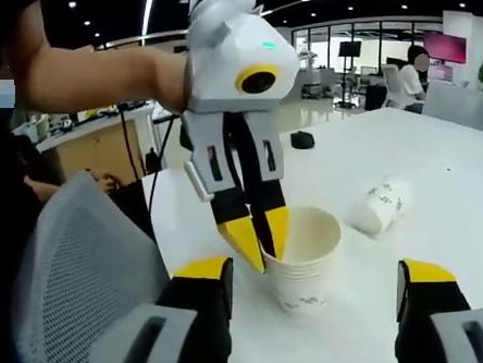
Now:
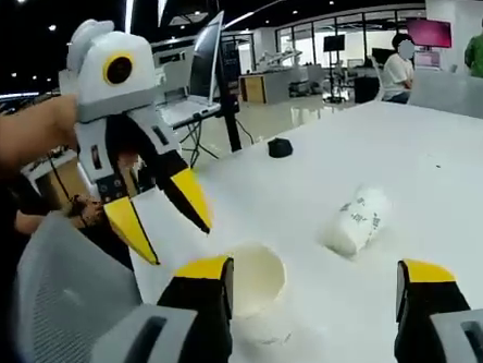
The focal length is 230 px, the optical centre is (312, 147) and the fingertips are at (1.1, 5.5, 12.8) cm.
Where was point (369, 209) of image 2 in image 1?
[394, 193]
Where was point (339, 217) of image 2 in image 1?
[367, 198]
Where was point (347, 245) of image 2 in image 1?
[373, 223]
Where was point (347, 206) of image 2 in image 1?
[374, 190]
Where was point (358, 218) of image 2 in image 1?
[385, 200]
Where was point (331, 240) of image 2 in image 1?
[357, 219]
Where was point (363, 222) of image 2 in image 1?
[389, 204]
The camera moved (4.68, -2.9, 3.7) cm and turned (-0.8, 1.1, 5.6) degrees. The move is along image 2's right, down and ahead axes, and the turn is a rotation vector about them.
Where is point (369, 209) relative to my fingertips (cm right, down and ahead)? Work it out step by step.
Same point in image 1: (394, 193)
Lens distortion: small
With the camera's turn undone = (394, 193) rotated by (0.8, -1.1, -5.6) degrees = (393, 181)
Parallax in y = 181 - 209 = -28 px
Pixels from centre = 181 - 147 = 34 px
Depth = (focal length × move down - pixels from centre × move ahead) / parallax = (230 × (-2.9) - 34 × 3.7) / (-28) = (-667 - 125.8) / (-28) = -792.8 / (-28) = 28.3 cm
Right of the camera ≈ 7.3 cm
Down from the camera ≈ 7.9 cm
Offset = (right, down, depth) - fingertips = (7.3, 7.9, 28.3) - (1.1, 5.5, 12.8) = (6.2, 2.4, 15.5) cm
Between the fingers? no
